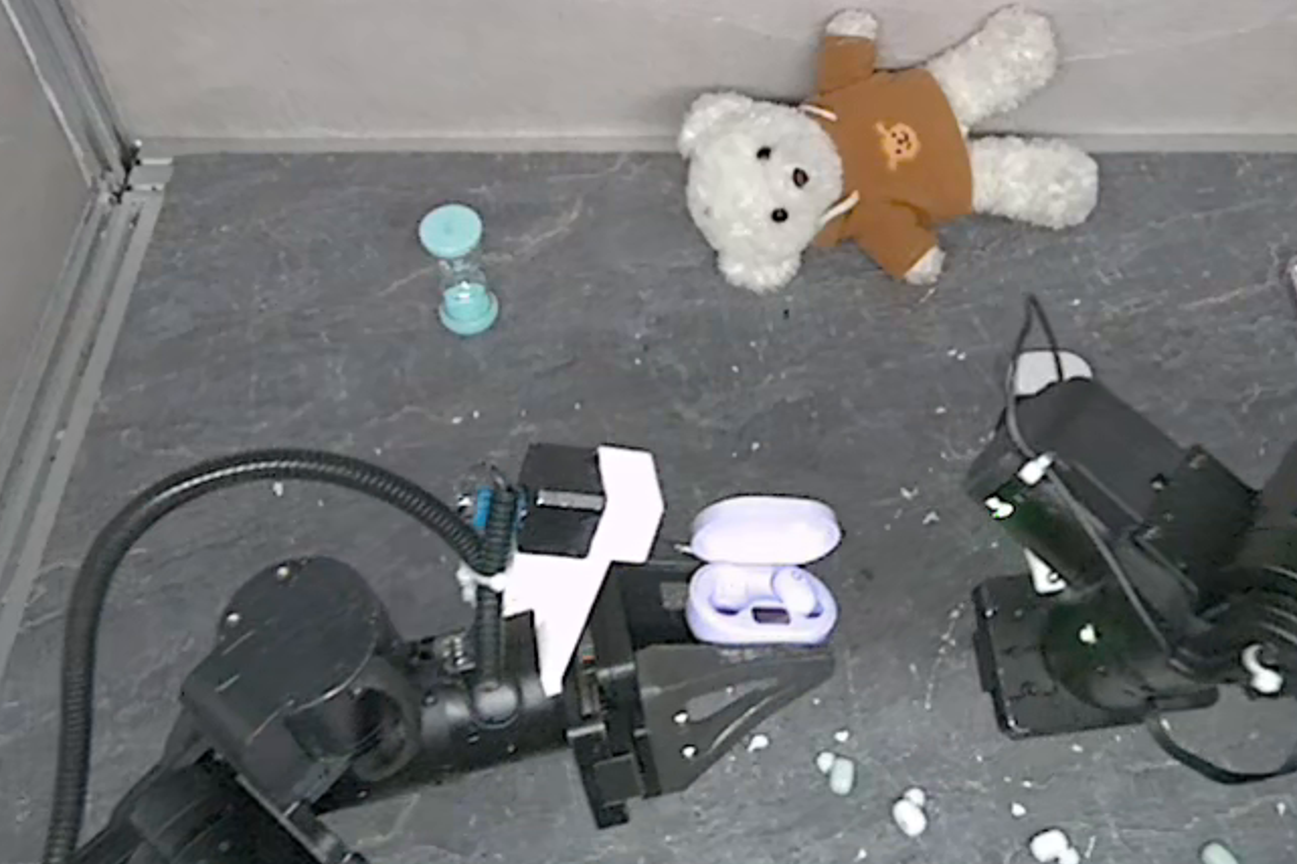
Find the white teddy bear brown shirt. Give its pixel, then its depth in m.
(881, 158), 1.128 m
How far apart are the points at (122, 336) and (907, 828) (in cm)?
67.8
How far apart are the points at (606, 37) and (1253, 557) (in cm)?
80.7
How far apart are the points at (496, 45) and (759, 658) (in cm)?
74.2
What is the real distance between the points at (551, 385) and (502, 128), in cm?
28.4
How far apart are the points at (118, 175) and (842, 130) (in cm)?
62.2
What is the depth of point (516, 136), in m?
1.26
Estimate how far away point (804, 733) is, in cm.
91.4
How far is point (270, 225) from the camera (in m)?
1.19
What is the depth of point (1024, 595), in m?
0.64
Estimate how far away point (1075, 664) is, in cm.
60.6
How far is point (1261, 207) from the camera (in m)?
1.20
